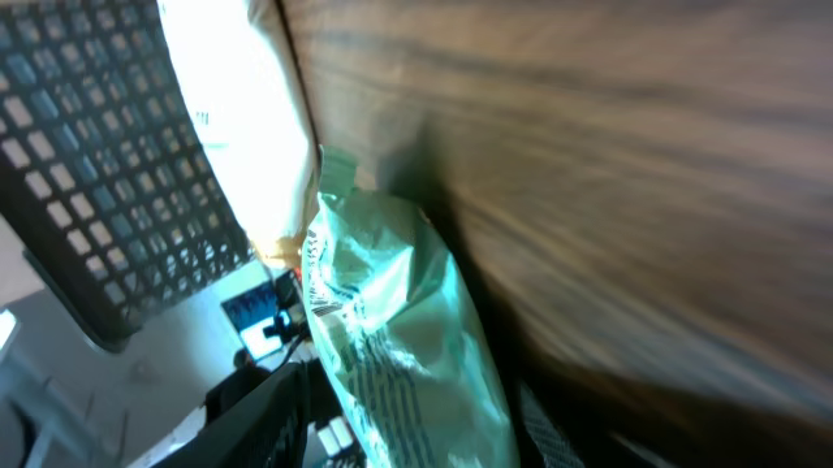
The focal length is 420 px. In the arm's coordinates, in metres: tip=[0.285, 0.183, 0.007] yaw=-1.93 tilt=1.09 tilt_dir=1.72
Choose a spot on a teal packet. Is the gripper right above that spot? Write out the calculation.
Teal packet: at (392, 313)
Where the gripper would land: (490, 340)
Error right in the picture ~ -0.008 m
Error up in the picture ~ 0.021 m
Picture right, in the arm's axes = (cos(yaw), sin(yaw)) = (cos(-1.93), sin(-1.93)) = (-0.352, -0.936)
Picture up, in the arm's axes = (-sin(yaw), cos(yaw)) = (0.936, -0.352)
Move = error right * picture right + error up * picture up = -0.008 * (-0.352, -0.936) + 0.021 * (0.936, -0.352) = (0.022, 0.000) m
Target = tip + move = (0.285, 0.183) + (0.022, 0.000) = (0.307, 0.183) m
Length of the move = sqrt(0.022**2 + 0.000**2) = 0.022 m
Lined up (within 0.02 m)? 0.022 >= 0.02, so no
